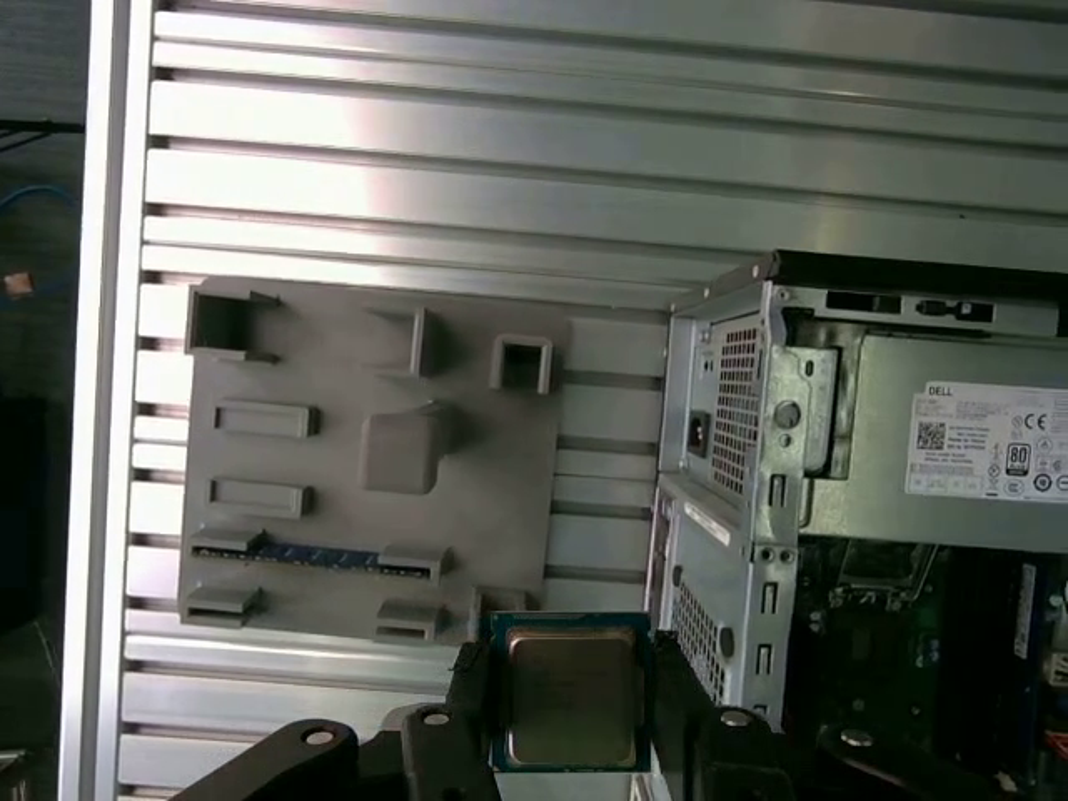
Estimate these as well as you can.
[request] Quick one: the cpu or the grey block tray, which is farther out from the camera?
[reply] the grey block tray
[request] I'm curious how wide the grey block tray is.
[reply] ~0.217 metres
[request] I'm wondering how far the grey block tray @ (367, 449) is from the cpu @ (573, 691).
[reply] ~0.136 metres
